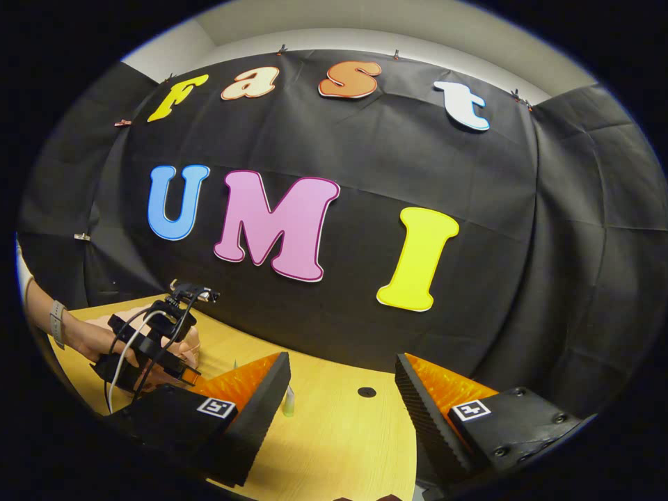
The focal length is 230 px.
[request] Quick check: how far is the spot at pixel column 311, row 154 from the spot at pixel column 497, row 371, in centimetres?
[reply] about 94.7 cm
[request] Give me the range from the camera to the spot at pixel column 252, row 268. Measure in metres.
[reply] about 0.634 m
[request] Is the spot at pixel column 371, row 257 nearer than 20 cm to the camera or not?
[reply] no
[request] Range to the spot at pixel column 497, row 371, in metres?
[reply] about 0.457 m
